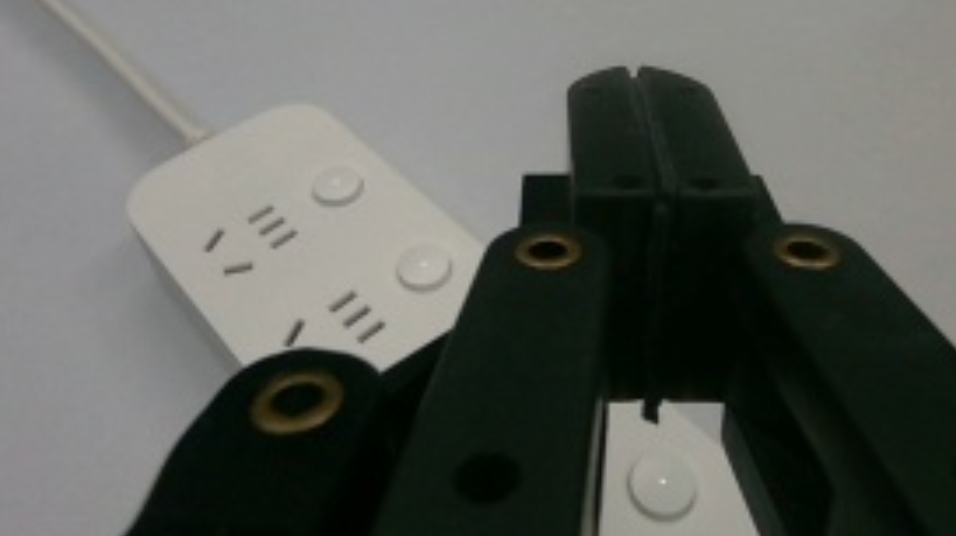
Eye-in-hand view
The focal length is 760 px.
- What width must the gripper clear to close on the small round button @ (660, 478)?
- 14 mm
